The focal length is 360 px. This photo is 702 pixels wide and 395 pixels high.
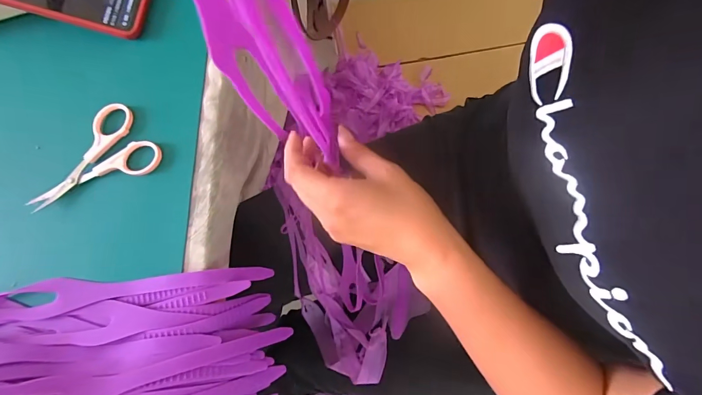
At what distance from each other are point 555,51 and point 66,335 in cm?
40.6

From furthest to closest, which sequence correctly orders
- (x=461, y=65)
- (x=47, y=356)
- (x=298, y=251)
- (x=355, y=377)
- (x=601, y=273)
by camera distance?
(x=461, y=65) → (x=355, y=377) → (x=298, y=251) → (x=47, y=356) → (x=601, y=273)

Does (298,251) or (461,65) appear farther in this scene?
(461,65)

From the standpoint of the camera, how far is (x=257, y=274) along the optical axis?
0.326 metres

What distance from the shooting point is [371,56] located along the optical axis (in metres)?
0.818

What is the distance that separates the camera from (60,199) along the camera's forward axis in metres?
0.309

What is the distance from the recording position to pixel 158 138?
1.048 ft

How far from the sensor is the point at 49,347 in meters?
0.274

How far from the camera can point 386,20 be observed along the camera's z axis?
828 millimetres

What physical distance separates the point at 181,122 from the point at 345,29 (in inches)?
24.34

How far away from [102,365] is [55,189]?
153 mm

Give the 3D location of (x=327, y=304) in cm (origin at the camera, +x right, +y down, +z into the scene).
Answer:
(-3.3, 14.8, 50.1)

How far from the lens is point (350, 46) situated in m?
0.859

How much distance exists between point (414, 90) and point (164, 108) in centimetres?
59.5

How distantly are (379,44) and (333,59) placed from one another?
0.988 ft

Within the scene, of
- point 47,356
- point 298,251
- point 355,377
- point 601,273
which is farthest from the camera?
point 355,377

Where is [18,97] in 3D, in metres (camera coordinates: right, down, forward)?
(-0.290, -0.087, 0.316)

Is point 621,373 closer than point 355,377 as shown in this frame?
Yes

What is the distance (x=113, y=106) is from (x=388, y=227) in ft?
0.863

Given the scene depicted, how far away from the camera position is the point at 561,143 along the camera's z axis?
0.772 feet

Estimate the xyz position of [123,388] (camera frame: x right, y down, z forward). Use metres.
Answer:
(-0.160, 0.134, 0.255)

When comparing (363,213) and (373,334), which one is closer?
(363,213)

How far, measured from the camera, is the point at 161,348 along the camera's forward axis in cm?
27.2
